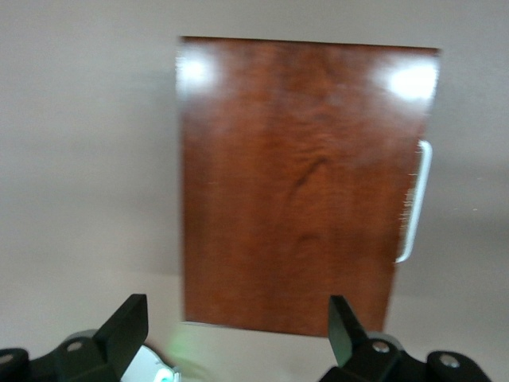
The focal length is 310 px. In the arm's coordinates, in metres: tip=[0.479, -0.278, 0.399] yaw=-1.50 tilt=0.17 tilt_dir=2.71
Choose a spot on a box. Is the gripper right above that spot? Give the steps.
Box: at (293, 183)
Spot straight below the gripper: (261, 209)
Gap right in the image: about 0.035 m
Gap up in the image: about 0.031 m
Image right, in the arm's axes = (cos(yaw), sin(yaw)) = (cos(-1.50), sin(-1.50)) = (0.071, -0.997)
Image up, in the arm's axes = (-sin(yaw), cos(yaw)) = (0.997, 0.071)
Move = gap right * image right + gap up * image up = 0.035 * (0.071, -0.997) + 0.031 * (0.997, 0.071) = (0.033, -0.033) m
New position = tip + move = (0.479, -0.278) + (0.033, -0.033) = (0.512, -0.311) m
Length of the move = sqrt(0.033^2 + (-0.033)^2) = 0.047 m
Lined up (within 0.02 m)? 0.047 >= 0.02, so no
